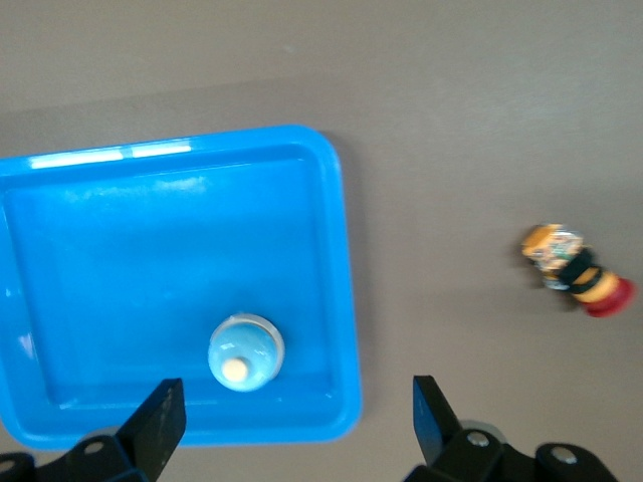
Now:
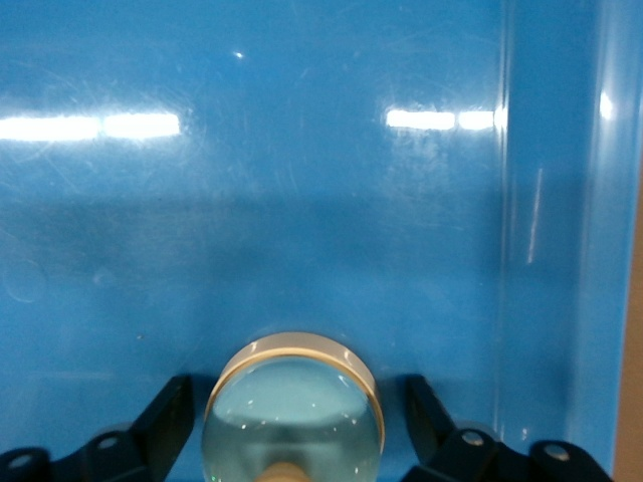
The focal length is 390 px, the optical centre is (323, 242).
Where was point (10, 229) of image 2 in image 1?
[130, 277]
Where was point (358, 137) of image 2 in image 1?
[261, 236]
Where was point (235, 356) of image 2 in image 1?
[221, 324]
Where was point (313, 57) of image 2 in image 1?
[241, 207]
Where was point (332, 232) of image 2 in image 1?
[255, 273]
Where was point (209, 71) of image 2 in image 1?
[203, 214]
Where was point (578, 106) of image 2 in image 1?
[327, 229]
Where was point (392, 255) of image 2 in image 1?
[279, 281]
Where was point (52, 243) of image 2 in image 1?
[147, 282]
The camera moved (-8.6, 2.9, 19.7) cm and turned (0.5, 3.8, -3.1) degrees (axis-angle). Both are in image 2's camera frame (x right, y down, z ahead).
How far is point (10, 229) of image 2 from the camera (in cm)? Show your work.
Match in image 1: (130, 277)
Lens distortion: small
With the camera's turn undone = (130, 277) rotated by (-0.5, -3.8, 3.1) degrees = (95, 270)
Shift in x = 95 − 10 = 85 px
Pixels from centre = 95 − 323 = -228 px
Depth = (focal length × move right − pixels from centre × move ahead) / shift = (390 × (-8.6) − (-228) × 19.7) / 85 = (-3354 − (-4491.6)) / 85 = 1137.6 / 85 = 13.4 cm
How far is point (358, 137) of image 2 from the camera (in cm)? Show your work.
Match in image 1: (261, 236)
Lens distortion: small
With the camera's turn undone = (261, 236) rotated by (-0.5, -3.8, 3.1) degrees = (235, 235)
Shift in x = 235 − 358 = -123 px
Pixels from centre = 235 − 323 = -88 px
Depth = (focal length × move right − pixels from centre × move ahead) / shift = (390 × (-8.6) − (-88) × 19.7) / (-123) = (-3354 − (-1733.6)) / (-123) = -1620.4 / (-123) = 13.2 cm
